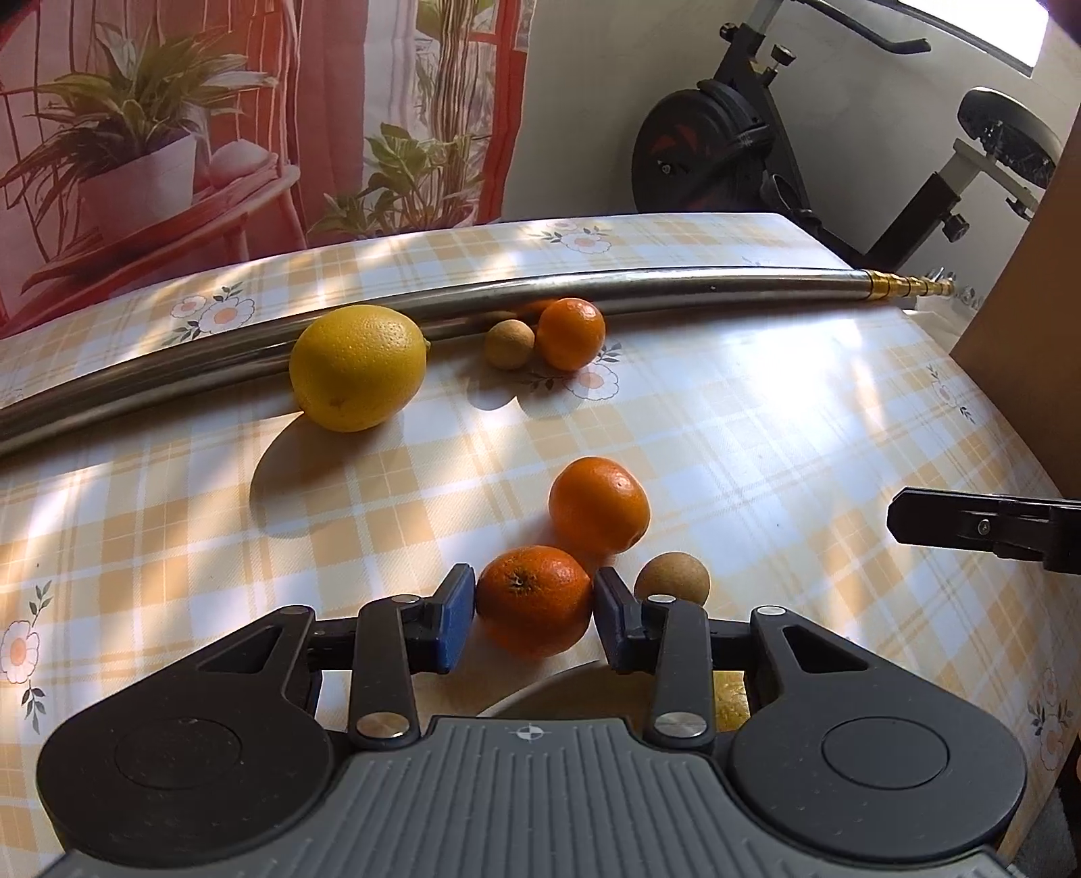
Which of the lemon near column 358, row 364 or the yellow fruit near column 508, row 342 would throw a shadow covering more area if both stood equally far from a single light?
the lemon
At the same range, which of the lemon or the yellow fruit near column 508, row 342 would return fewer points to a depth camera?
the yellow fruit
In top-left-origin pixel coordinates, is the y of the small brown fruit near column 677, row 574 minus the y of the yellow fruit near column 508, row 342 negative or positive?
positive
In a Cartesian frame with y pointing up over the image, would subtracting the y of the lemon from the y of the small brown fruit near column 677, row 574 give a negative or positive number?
negative
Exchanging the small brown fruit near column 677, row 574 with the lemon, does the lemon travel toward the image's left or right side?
right
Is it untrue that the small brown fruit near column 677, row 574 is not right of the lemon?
yes
